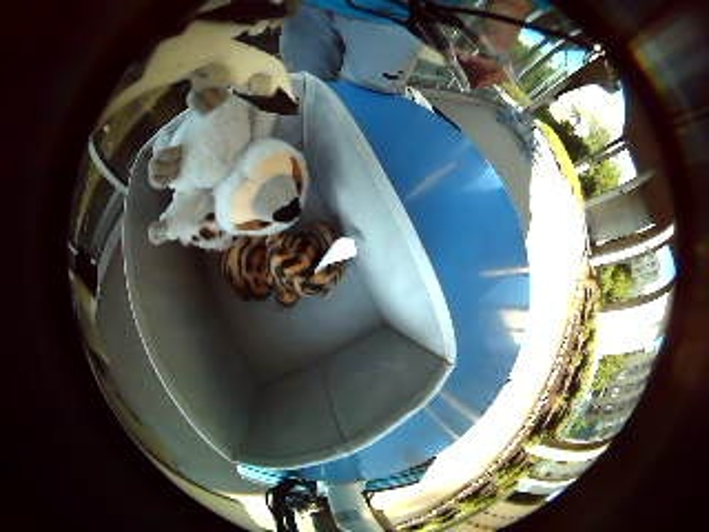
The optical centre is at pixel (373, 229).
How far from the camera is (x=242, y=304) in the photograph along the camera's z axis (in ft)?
0.595

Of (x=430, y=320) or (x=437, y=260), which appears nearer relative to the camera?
(x=430, y=320)

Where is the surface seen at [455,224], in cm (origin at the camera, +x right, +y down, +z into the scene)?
(18.3, -4.4, 33.8)

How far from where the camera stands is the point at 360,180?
135mm

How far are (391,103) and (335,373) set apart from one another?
0.594 meters

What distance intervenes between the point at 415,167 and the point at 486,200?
23.7 cm

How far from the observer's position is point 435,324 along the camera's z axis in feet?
0.380

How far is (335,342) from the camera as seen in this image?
8.21 inches

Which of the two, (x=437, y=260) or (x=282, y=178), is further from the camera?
(x=437, y=260)

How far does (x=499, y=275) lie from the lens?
361 millimetres

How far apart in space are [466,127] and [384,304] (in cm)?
280.7

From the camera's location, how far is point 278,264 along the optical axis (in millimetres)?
130

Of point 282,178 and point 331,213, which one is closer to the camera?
point 282,178

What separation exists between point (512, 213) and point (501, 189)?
89 millimetres

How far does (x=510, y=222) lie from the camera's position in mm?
424

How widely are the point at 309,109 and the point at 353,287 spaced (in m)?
0.244

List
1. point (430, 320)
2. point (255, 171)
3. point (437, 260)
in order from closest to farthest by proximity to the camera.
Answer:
1. point (255, 171)
2. point (430, 320)
3. point (437, 260)

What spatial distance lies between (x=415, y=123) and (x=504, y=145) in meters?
3.375

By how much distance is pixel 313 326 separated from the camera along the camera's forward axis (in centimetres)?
20.5

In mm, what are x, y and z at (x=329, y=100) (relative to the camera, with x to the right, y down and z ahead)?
(-40, -137, 122)

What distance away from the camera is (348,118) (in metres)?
0.117

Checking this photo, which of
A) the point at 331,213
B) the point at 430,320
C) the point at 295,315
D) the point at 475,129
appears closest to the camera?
the point at 430,320

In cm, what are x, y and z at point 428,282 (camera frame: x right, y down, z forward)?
(4.0, 2.6, 11.1)
